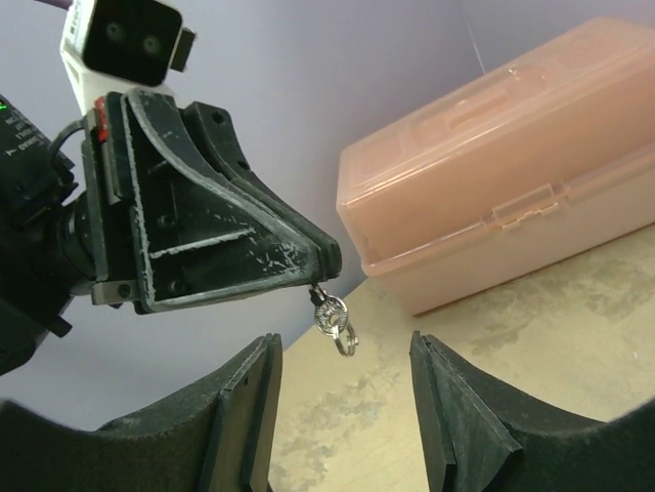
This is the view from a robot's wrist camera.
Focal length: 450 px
forward gap from the jaw tips along the gripper's pointing direction to the small silver key: 1.5 cm
the small silver key horizontal offset from tool tip: left 0.7 cm
